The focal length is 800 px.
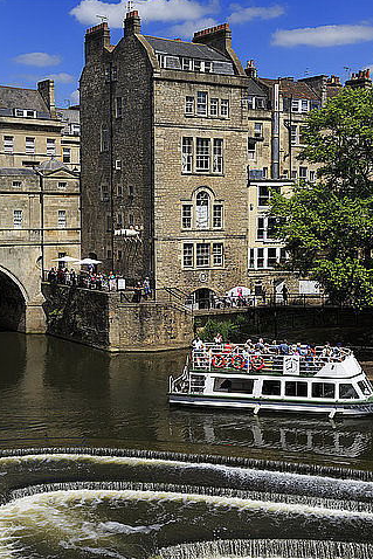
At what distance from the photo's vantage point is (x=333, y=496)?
26.3 metres

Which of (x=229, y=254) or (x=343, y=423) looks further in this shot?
(x=229, y=254)

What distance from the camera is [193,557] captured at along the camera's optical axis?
22477mm

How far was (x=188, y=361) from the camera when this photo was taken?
39.1 meters

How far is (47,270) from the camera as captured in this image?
61019mm

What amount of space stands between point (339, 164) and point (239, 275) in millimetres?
16316

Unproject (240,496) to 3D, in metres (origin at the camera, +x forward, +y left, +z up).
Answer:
(26.31, -1.76, -7.11)

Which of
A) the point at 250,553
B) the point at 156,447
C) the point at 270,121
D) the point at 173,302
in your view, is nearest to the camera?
the point at 250,553

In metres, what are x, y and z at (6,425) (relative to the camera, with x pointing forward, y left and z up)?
(34.65, 7.74, -6.25)

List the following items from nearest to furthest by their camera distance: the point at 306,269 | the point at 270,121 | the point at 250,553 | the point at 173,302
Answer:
1. the point at 250,553
2. the point at 306,269
3. the point at 173,302
4. the point at 270,121

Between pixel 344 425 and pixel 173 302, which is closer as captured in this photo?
pixel 344 425

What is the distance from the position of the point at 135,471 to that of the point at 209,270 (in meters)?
31.4

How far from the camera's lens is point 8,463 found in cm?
2949

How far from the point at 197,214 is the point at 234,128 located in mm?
7269

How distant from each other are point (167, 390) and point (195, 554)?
1842 cm

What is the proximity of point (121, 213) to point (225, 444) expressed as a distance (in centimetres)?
3114

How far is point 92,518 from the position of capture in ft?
81.2

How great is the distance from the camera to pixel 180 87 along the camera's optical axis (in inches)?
2218

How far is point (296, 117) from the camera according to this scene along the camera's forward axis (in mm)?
75743

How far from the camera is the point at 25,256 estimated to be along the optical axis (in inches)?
2352

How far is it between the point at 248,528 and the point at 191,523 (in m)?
1.75

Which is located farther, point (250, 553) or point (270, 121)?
point (270, 121)

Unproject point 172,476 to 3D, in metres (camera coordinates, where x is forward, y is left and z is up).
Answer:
(27.94, 0.49, -6.85)
